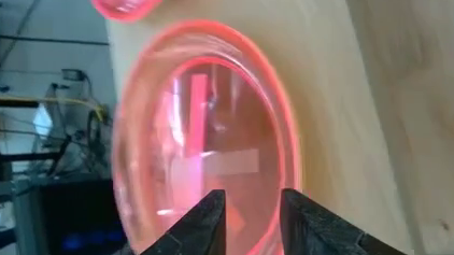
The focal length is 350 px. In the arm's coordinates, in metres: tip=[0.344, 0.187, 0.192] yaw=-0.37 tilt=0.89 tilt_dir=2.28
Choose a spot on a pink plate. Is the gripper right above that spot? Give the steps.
Pink plate: at (204, 135)
Where the gripper would land: (345, 192)
Error right in the image ~ -0.084 m
Error up in the image ~ 0.028 m
Image right, in the arm's axes = (cos(yaw), sin(yaw)) = (cos(-0.37), sin(-0.37)) = (0.932, -0.362)
Image up, in the arm's axes = (-sin(yaw), cos(yaw)) = (0.362, 0.932)
Move = error right * image right + error up * image up = -0.084 * (0.932, -0.362) + 0.028 * (0.362, 0.932) = (-0.068, 0.057) m
Goal = tip + move = (0.344, 0.187) + (-0.068, 0.057) = (0.276, 0.244) m
Distance to move = sqrt((-0.068)**2 + 0.057**2) = 0.089 m
Lined up (within 0.02 m)? 0.089 >= 0.02, so no
